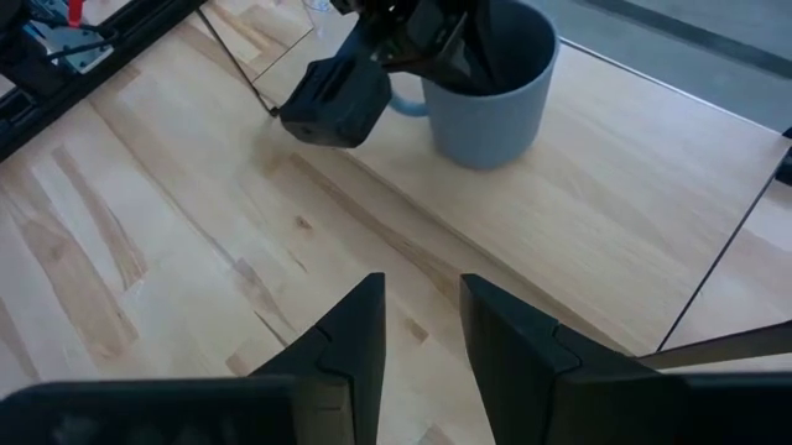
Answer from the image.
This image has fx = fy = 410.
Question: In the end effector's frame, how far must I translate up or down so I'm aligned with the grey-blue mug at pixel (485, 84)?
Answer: Move the gripper 0.05 m up.

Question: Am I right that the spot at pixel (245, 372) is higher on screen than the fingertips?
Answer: No.

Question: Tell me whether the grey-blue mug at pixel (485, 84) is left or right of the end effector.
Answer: For the grey-blue mug at pixel (485, 84), it's right.

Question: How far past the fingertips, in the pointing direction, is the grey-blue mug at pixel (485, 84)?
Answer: Still 0.15 m.

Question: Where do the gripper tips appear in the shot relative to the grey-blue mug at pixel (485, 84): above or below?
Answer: In the shot, the gripper tips are below the grey-blue mug at pixel (485, 84).

